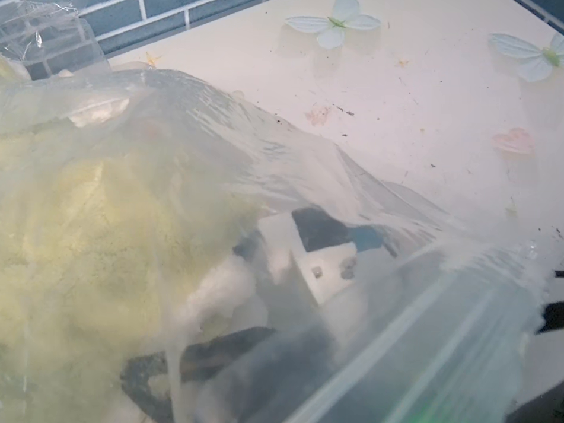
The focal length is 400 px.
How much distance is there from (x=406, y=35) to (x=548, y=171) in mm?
215

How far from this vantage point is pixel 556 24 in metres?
0.627

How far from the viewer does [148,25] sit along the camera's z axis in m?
0.526

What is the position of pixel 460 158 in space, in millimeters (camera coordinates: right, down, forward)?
(170, -50, 455)

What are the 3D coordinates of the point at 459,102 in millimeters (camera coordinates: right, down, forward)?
(184, -110, 494)

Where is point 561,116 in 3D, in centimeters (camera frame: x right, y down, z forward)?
(27.7, -9.2, 49.3)

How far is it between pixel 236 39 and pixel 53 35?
240 millimetres

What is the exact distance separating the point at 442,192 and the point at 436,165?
0.030 m

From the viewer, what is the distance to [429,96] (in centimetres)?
49.5

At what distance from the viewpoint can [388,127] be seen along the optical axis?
469 mm

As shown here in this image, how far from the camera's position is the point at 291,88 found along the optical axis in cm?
49.0

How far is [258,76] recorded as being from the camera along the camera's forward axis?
496 millimetres

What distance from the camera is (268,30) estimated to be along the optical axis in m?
0.538

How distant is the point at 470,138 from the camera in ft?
1.539

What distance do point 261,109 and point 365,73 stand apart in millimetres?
135

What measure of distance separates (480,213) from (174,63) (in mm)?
371

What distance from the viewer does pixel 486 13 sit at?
0.572 metres
